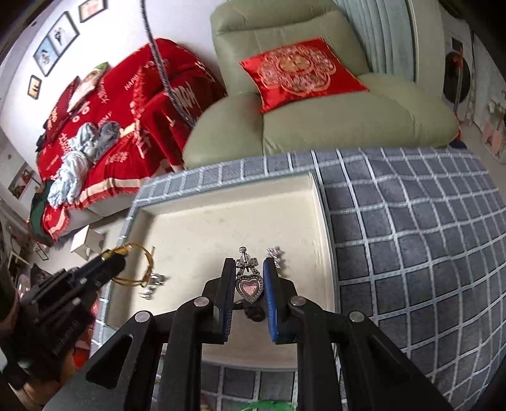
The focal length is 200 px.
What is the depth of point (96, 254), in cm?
122.2
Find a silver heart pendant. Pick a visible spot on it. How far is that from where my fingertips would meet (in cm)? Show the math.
Where the fingertips would meet: at (249, 269), depth ≈ 12.9 cm
Silver heart pendant: at (248, 286), depth ≈ 12.3 cm
Forward = object depth − fingertip depth = 12.3 − 12.9 = -0.6 cm
Right of the fingertips ≈ 0.0 cm
Down from the fingertips ≈ 1.0 cm
Straight-line distance = √(forward² + right² + down²) = √((-0.6)² + 0.0² + 1.0²) = 1.2 cm
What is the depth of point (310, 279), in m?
0.19
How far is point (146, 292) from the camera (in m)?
0.24
